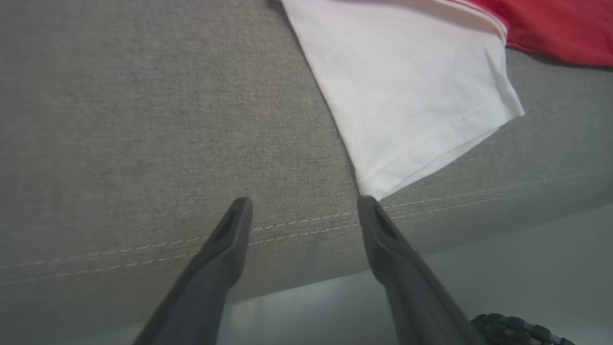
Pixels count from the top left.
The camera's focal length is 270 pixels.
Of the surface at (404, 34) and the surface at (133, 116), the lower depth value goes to the surface at (133, 116).
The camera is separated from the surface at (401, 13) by 0.158m.
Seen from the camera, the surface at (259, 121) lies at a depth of 0.129m.
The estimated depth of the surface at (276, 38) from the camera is 0.138m.
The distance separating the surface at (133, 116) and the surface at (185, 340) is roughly 0.094m.
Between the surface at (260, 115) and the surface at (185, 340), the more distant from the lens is the surface at (260, 115).
